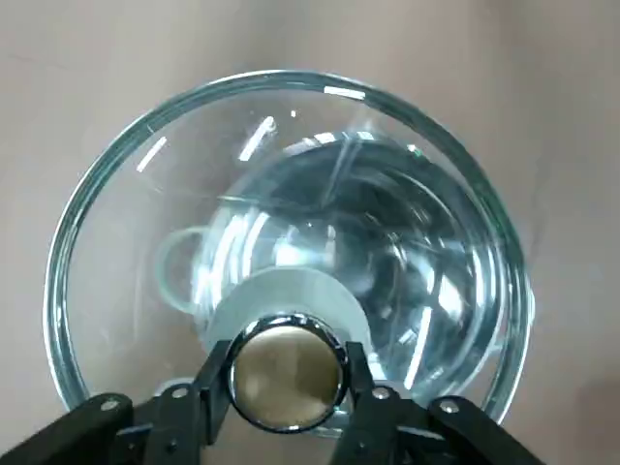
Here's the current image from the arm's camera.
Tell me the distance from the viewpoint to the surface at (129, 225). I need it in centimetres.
It's 33.7 centimetres away.
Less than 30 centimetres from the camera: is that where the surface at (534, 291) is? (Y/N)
N
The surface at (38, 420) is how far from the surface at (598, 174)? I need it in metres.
About 0.694 metres apart.
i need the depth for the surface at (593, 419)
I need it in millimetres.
I'd estimate 450 millimetres.
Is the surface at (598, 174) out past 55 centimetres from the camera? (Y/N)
N
